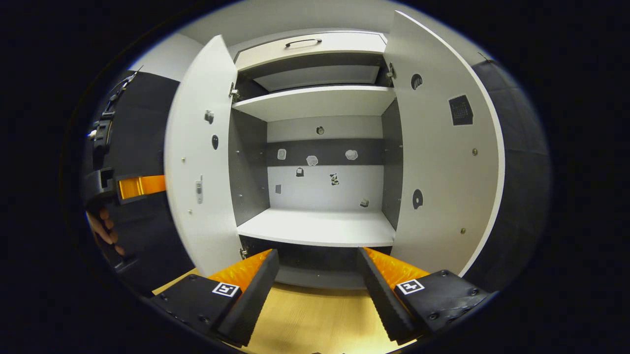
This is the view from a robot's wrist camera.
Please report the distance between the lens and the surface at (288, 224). 483mm
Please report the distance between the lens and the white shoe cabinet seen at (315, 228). 458mm
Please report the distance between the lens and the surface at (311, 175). 617mm
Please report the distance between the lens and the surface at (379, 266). 103mm
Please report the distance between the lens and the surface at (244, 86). 425mm
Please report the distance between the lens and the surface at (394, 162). 418mm
